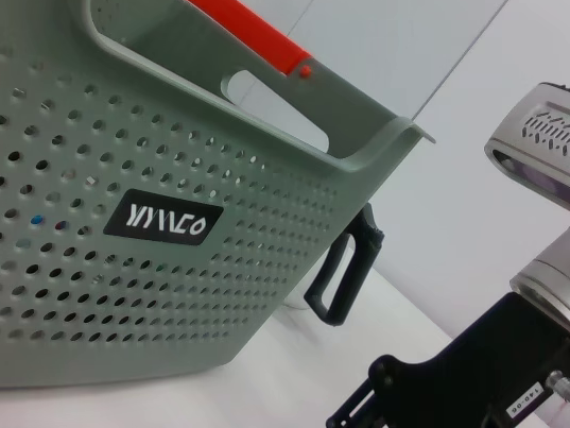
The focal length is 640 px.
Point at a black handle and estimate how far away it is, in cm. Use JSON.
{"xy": [368, 237], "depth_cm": 53.5}
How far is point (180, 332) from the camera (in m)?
0.328
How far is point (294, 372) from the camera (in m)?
0.477
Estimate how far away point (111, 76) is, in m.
0.203
